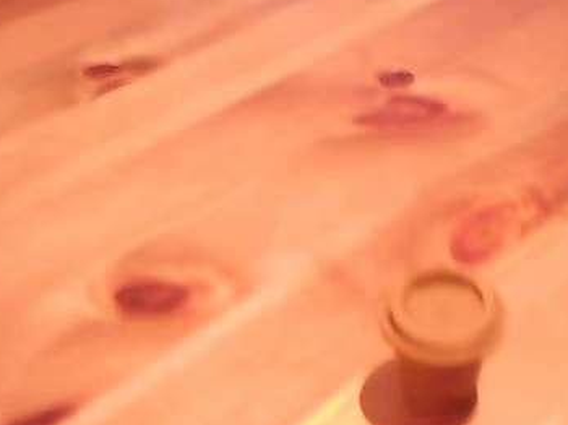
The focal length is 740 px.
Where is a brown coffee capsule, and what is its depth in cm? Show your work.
Location: (442, 315)
Endpoints: (397, 354), (502, 317)
Size in pixels = √((502 - 397)² + (354 - 317)²) = 111 px
True size ≈ 2.7 cm
Distance from the camera = focal length × true size / size in pixels = 740 × 2.7 / 111 = 18.0 cm
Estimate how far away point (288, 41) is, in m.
0.33
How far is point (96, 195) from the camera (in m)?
0.26
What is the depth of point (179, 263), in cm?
23.2
